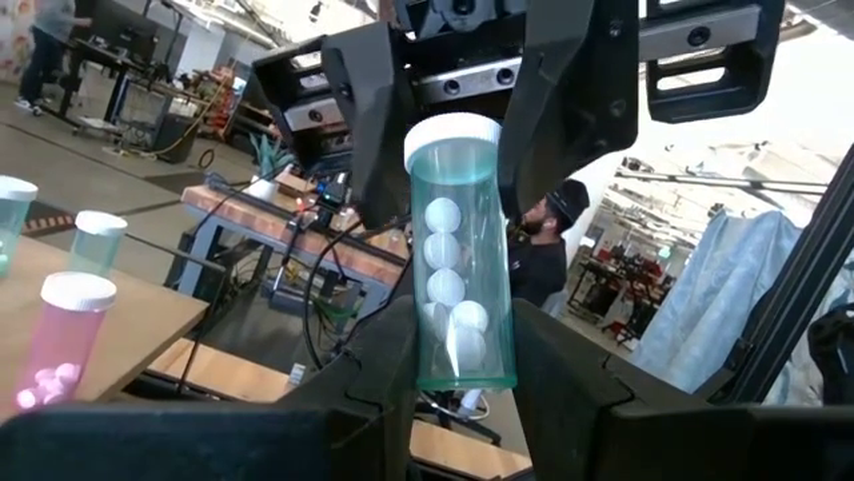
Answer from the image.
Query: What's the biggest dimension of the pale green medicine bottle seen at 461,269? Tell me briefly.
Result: I'd say 6.4 cm.
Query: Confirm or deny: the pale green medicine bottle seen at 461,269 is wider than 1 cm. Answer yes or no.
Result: Yes.
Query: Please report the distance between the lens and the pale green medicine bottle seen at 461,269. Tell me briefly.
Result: 10.0 cm from the camera.
